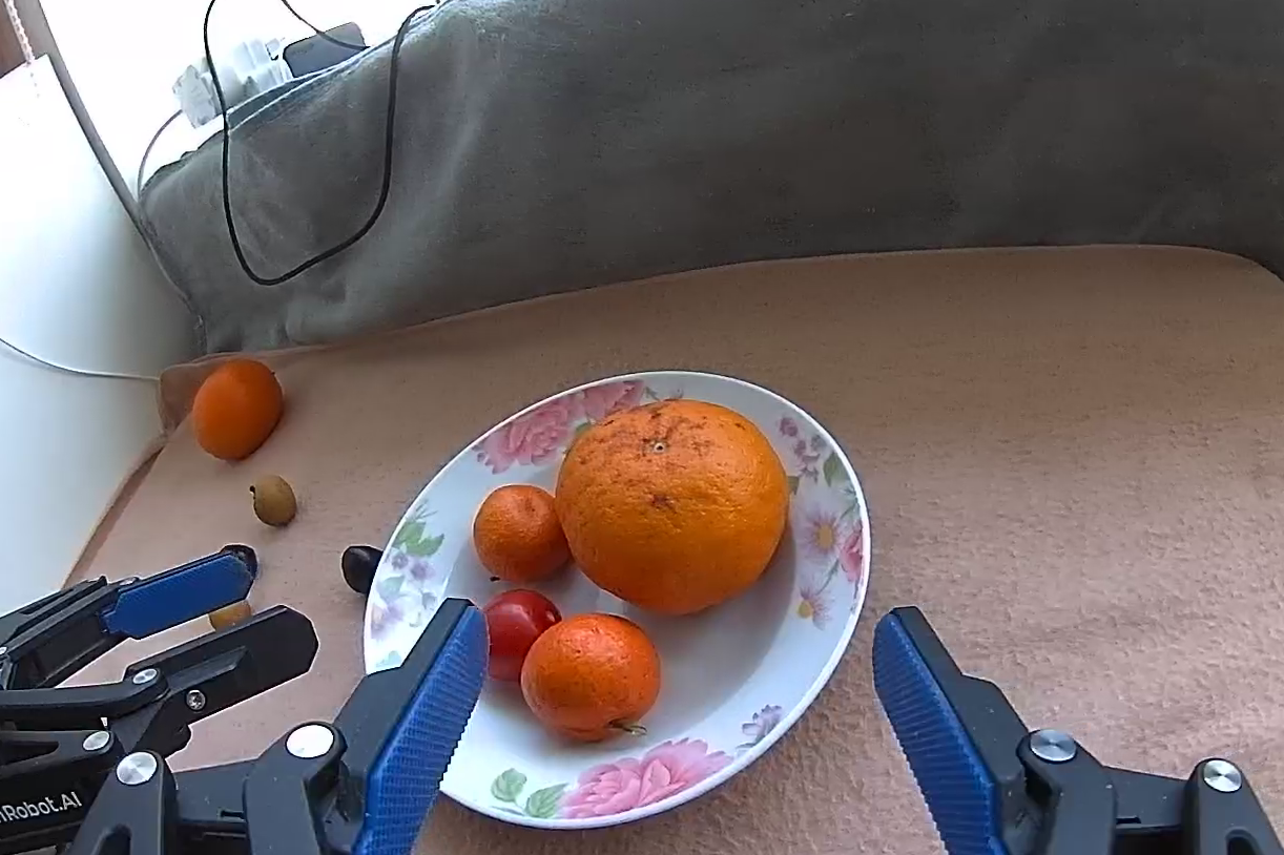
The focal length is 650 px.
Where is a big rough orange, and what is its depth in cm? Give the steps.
Position in the image: (667, 495)
Edge pixels: (569, 543), (781, 468)
Size in pixels = sqrt((781 - 569)^2 + (543 - 468)^2) = 225 px
Real size: about 6.8 cm
Distance from the camera = focal length * real size / size in pixels = 650 * 6.8 / 225 = 19.6 cm
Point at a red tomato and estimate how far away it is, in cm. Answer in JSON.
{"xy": [521, 613], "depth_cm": 20.0}
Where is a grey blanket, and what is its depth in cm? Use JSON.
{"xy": [947, 73], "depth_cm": 23.0}
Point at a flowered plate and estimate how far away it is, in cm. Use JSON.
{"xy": [743, 665], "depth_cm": 18.4}
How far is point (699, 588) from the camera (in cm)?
18.4
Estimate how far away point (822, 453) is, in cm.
21.5
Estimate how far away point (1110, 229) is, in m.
0.264
